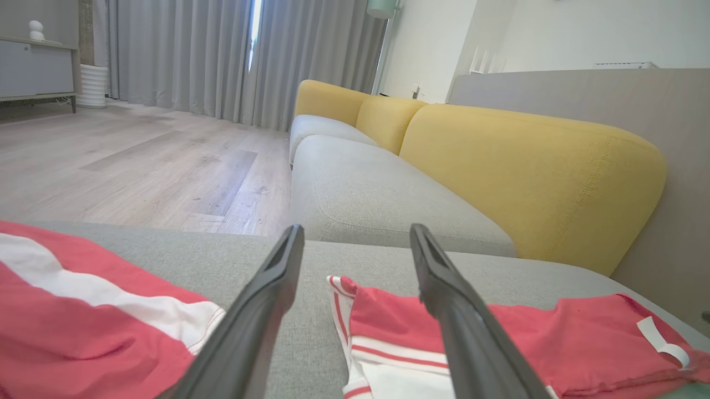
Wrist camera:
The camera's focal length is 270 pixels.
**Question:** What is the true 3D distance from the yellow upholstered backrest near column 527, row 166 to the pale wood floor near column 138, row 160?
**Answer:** 1.83 m

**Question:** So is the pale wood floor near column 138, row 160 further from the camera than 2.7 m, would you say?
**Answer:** nope

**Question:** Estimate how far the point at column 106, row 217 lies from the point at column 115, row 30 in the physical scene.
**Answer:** 2.99 m

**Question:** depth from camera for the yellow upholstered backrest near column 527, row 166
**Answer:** 0.77 m

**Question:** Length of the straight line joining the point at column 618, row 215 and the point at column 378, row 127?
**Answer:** 1.58 m

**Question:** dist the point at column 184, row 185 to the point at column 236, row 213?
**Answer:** 0.36 m

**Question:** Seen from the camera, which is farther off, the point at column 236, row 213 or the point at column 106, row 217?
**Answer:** the point at column 236, row 213

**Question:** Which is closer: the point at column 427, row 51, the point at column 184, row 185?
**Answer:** the point at column 184, row 185

